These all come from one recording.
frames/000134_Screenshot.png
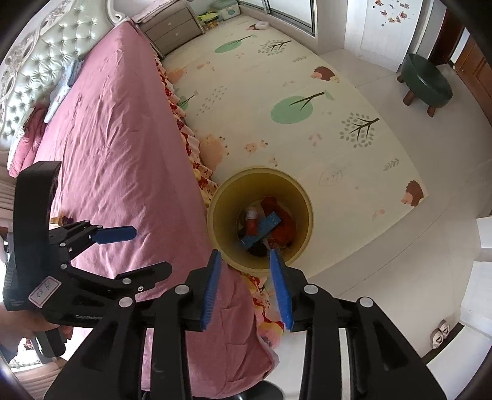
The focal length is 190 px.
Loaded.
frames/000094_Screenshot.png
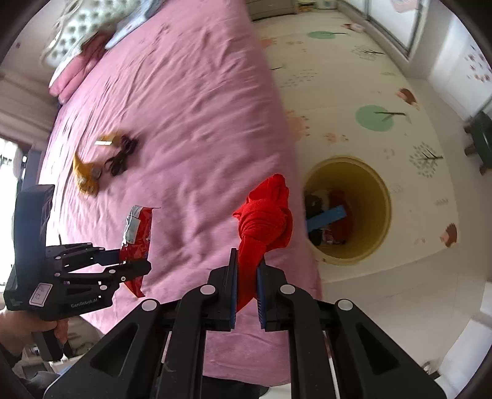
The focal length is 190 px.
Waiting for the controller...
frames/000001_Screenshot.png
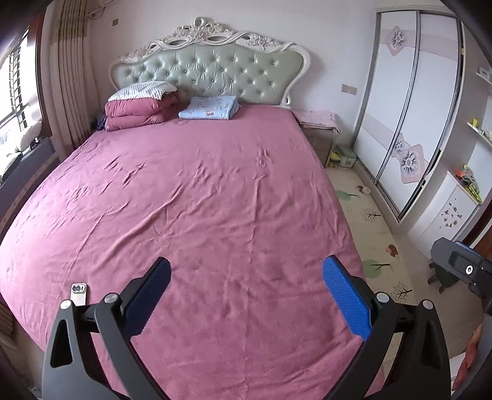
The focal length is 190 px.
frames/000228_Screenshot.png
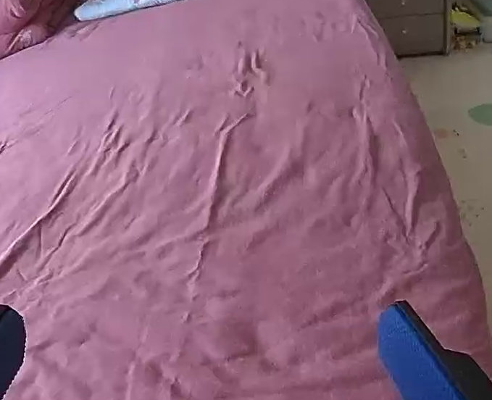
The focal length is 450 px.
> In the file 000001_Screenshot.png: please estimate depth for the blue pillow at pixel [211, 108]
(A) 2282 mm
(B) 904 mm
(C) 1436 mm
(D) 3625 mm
C
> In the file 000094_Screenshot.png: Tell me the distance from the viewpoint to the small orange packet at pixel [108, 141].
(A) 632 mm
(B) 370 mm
B
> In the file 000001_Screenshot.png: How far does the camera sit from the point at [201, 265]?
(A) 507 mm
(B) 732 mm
A
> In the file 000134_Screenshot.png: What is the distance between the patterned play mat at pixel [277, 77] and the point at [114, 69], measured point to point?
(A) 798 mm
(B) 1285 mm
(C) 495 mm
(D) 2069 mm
A
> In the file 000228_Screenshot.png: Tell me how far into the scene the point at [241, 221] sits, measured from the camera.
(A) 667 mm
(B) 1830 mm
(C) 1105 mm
A
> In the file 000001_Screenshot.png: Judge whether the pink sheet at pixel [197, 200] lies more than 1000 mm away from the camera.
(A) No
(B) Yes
A
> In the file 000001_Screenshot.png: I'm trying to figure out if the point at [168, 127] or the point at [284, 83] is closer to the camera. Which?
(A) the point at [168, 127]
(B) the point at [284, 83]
A
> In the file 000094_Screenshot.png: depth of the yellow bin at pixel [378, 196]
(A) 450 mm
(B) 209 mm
A
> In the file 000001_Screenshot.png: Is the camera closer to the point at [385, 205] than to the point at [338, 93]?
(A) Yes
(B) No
A
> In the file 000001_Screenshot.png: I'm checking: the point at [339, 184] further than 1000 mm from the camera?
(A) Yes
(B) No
A
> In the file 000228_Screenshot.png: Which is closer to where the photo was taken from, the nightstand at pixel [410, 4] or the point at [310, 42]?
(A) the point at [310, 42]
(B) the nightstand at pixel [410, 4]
A
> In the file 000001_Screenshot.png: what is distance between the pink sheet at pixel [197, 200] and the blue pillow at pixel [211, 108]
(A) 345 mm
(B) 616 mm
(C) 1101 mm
C
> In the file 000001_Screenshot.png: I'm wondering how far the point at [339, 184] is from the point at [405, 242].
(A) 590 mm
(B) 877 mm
B
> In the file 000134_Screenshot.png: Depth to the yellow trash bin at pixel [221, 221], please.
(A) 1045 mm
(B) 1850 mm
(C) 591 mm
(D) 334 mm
C
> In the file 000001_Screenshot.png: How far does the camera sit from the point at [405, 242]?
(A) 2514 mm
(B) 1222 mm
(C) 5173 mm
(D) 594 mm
B
